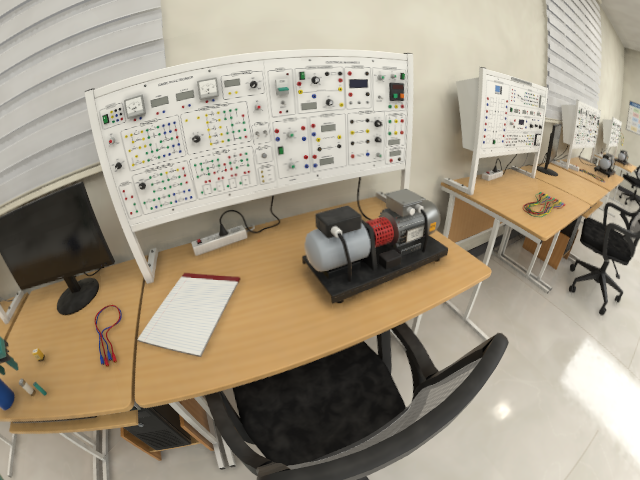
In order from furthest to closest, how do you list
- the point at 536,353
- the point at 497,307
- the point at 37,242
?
the point at 497,307, the point at 536,353, the point at 37,242

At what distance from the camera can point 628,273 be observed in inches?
61.02

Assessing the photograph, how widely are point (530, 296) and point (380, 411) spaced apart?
1626mm

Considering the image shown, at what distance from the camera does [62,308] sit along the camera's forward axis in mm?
686

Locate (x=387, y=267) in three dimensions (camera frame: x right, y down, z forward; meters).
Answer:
(0.185, 0.075, 0.753)

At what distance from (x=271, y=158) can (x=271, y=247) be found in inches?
12.50

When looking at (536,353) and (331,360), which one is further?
(536,353)

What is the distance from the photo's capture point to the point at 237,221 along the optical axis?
3.700 feet

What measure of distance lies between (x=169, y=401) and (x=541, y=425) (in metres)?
1.559

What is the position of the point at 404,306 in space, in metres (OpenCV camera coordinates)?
(0.221, 0.174, 0.697)

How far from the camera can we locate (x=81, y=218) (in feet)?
2.085

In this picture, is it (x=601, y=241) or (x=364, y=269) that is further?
(x=601, y=241)

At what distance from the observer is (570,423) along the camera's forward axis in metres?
0.790

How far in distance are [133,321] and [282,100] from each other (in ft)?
2.564

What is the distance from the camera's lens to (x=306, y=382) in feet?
2.595

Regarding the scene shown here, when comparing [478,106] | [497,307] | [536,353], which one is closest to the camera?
[478,106]

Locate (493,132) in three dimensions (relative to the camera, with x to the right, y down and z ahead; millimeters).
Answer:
(867, -537, 1147)

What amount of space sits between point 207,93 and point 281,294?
1.934 ft

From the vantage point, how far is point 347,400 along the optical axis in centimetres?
72.9

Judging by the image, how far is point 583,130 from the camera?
1666mm

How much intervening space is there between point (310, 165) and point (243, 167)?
0.704 feet

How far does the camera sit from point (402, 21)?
0.952 meters
